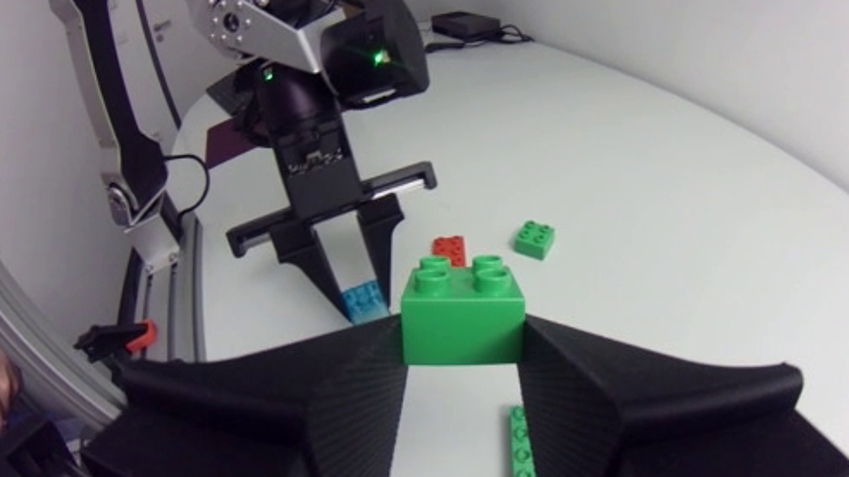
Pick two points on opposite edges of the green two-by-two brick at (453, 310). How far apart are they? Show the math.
Real size ≈ 3.2 cm
Edge pixels: (400, 310), (524, 310)
Size in pixels = 524 − 400 = 124 px
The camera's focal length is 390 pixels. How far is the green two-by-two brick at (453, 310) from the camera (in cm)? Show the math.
Depth = focal length × real size ÷ size in pixels = 390 × 3.2 ÷ 124 = 10.1 cm
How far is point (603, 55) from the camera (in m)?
0.84
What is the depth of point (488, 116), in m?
0.65
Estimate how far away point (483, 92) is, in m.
0.73
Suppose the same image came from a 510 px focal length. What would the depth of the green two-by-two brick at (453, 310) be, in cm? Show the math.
Depth = focal length × real size ÷ size in pixels = 510 × 3.2 ÷ 124 = 13.2 cm
